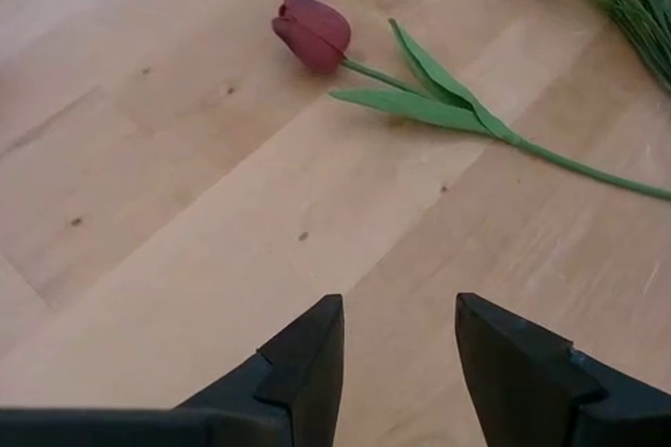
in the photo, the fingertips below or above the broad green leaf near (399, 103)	below
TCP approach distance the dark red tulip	185 millimeters
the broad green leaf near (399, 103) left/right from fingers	15 millimeters right
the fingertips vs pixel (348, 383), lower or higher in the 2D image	higher
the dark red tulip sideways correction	36 millimeters left
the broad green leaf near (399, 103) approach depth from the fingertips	178 millimeters
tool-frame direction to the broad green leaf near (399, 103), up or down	up
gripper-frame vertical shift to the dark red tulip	86 millimeters up
